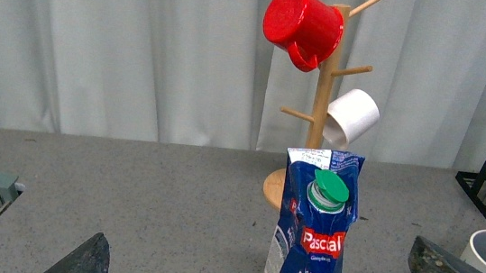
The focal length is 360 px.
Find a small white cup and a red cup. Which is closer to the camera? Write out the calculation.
Small white cup: pixel (353, 113), depth: about 50.8 cm
Red cup: pixel (307, 27), depth: about 39.8 cm
Comparison: 39.8 < 50.8
Closer to the camera: red cup
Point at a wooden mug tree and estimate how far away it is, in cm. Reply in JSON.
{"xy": [274, 180], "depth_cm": 61.1}
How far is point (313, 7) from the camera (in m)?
0.396
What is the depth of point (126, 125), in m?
0.720
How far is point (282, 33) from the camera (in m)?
0.405
